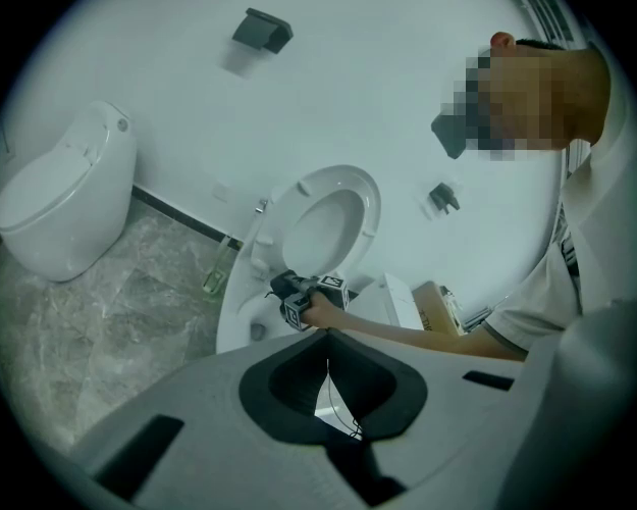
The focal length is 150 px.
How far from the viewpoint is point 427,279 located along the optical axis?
1.282 metres

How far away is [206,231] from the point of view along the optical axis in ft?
2.719

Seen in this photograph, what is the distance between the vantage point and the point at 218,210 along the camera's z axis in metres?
0.753

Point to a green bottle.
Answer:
[218,272]

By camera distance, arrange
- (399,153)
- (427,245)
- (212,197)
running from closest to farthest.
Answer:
(399,153) < (212,197) < (427,245)

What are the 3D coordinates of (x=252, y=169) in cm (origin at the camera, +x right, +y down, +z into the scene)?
(-30.6, -39.1, 62.7)

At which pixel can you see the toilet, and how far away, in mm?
(322, 226), 486 mm

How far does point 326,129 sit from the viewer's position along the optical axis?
0.525 meters

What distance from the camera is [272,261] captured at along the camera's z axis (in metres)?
0.484

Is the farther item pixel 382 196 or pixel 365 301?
pixel 365 301

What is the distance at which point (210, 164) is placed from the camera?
58.3 centimetres

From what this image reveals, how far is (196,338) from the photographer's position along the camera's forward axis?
1.745ft

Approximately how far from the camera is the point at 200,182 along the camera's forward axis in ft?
2.081

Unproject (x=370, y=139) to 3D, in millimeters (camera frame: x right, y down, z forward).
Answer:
(222, -500, 551)

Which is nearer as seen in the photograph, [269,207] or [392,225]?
[269,207]

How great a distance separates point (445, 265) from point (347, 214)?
127.7 centimetres

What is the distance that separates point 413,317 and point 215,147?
1.455m

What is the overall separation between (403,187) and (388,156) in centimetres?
18.4

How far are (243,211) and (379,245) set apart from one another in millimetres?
852
